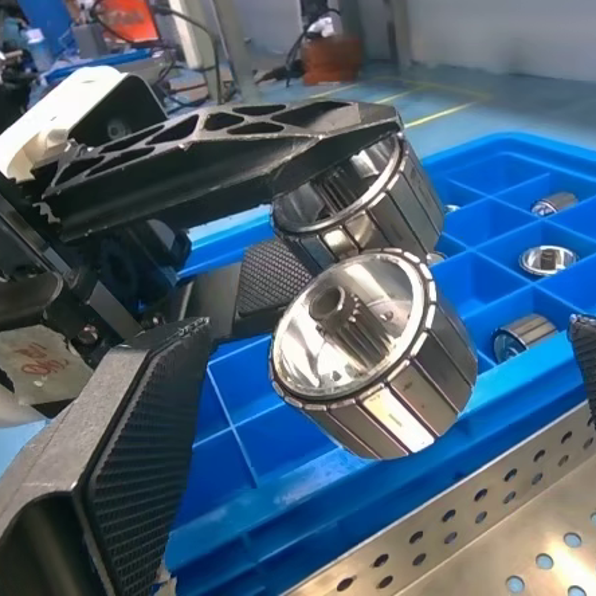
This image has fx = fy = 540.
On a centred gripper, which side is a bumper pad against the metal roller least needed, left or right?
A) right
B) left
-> B
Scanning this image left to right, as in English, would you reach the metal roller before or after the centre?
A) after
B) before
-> A
